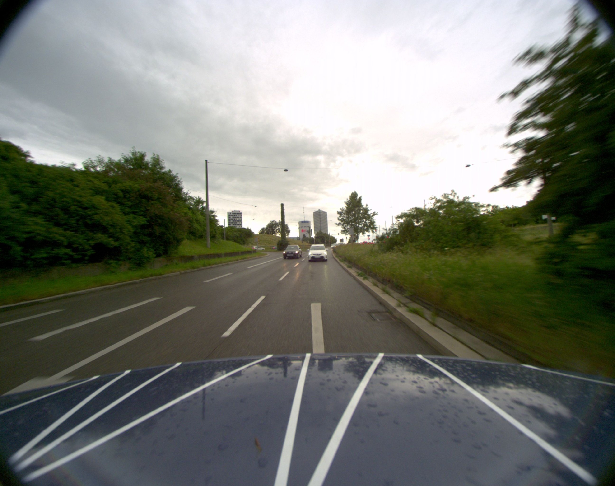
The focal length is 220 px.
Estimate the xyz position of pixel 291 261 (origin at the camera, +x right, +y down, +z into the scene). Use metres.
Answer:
(-1.66, 1.59, 21.49)

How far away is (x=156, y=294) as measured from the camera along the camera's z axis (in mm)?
7903

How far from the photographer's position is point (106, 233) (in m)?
10.4

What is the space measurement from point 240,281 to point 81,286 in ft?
18.5

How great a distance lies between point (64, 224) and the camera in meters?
9.02

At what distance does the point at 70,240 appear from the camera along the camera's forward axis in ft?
30.0

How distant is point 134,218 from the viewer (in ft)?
40.4

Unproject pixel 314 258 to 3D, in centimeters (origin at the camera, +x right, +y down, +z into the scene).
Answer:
(53, 124, 2080)

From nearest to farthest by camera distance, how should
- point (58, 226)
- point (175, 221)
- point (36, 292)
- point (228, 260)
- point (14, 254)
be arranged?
1. point (36, 292)
2. point (14, 254)
3. point (58, 226)
4. point (175, 221)
5. point (228, 260)

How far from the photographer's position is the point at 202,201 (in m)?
31.0

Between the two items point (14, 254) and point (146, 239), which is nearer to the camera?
point (14, 254)

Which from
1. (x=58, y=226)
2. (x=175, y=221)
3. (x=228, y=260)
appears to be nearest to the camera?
(x=58, y=226)

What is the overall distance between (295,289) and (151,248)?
453 inches

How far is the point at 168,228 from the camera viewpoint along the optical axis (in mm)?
16256

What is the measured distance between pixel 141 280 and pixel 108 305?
4296mm

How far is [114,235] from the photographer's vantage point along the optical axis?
10776mm

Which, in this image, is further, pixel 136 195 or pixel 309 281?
pixel 136 195

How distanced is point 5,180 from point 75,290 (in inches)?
249

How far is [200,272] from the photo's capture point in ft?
47.8

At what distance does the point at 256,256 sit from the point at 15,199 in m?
21.1

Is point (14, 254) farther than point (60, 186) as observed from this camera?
No

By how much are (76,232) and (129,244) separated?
231 cm

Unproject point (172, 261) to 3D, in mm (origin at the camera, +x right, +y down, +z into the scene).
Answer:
(-9812, 1179, 15587)
